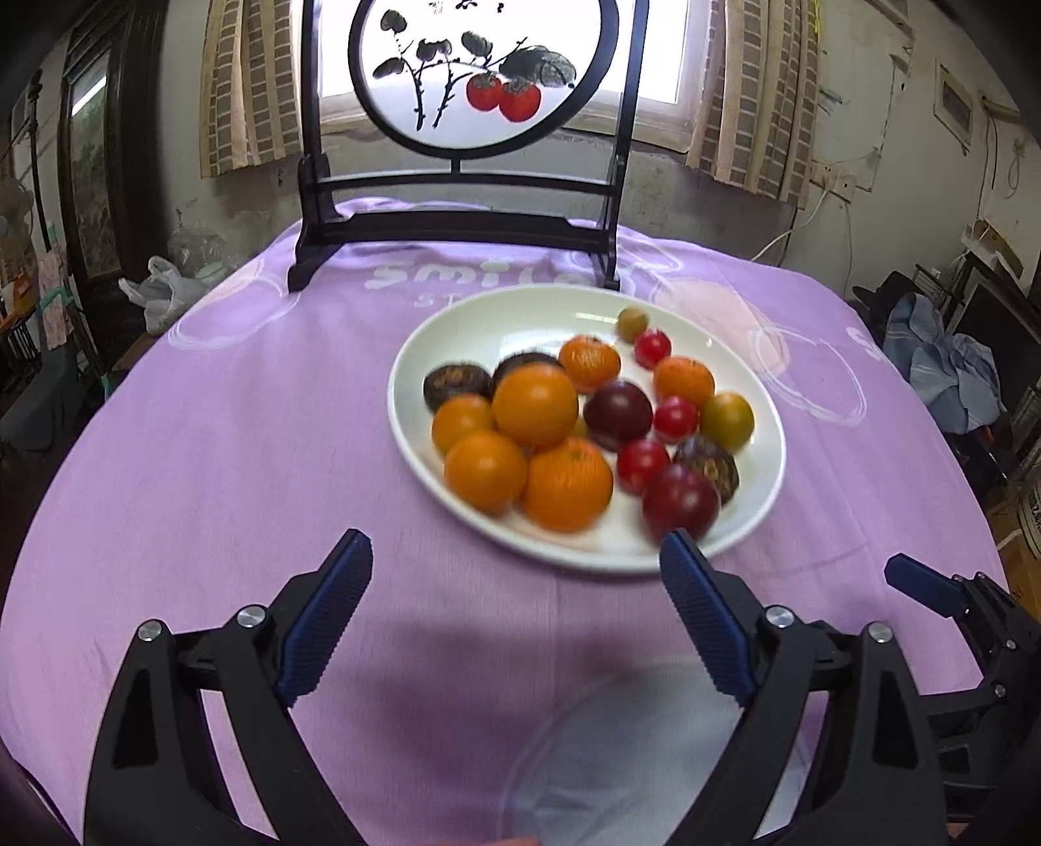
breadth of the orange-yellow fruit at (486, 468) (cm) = 4
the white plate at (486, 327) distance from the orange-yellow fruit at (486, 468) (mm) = 169
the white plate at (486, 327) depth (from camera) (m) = 0.30
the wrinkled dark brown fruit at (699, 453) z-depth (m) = 0.20
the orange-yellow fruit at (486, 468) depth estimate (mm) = 164
